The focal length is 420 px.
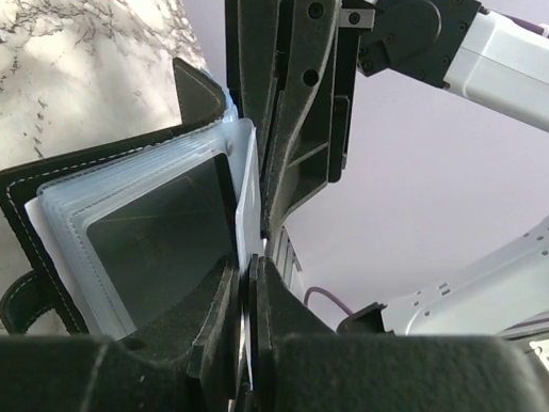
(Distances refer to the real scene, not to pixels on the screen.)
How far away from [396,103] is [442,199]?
17.2 centimetres

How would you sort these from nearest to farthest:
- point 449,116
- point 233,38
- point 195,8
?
point 233,38, point 195,8, point 449,116

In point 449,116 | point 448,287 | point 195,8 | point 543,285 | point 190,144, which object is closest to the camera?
point 190,144

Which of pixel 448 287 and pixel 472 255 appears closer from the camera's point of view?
pixel 448 287

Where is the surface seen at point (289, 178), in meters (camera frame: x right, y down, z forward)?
(0.007, -0.014, 0.213)

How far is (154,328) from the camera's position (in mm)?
80

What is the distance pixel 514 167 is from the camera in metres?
0.63

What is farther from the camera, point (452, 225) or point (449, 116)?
point (452, 225)

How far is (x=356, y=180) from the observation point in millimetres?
665

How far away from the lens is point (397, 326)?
1.299 feet

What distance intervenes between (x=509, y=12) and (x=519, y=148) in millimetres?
189

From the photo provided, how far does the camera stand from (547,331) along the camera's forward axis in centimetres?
68.5

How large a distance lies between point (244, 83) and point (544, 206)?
0.63 meters

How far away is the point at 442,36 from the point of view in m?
0.28

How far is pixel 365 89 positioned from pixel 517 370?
24.12 inches

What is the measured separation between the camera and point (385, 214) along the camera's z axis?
0.68 meters

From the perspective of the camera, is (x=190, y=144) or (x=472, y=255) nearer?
(x=190, y=144)

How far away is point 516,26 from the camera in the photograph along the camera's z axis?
0.28 m

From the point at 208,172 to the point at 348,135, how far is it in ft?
0.39

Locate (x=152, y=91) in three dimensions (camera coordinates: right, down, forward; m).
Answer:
(-0.112, -0.106, 0.384)

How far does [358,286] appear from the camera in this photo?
746 millimetres

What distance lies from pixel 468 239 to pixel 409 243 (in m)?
0.09

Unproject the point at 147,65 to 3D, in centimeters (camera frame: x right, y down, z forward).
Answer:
(-11.8, -13.1, 38.7)
